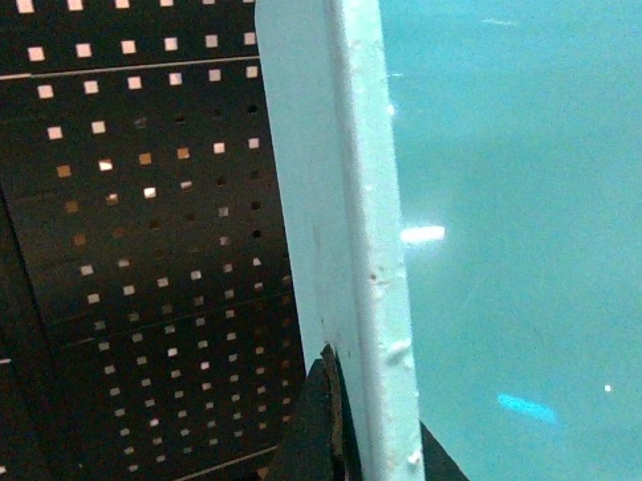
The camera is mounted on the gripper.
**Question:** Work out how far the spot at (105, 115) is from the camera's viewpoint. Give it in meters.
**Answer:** 0.470 m

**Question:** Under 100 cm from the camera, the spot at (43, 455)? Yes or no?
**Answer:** Yes

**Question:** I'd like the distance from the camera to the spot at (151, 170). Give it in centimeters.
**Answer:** 51.3 cm

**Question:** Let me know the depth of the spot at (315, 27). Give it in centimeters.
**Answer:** 7.4 cm

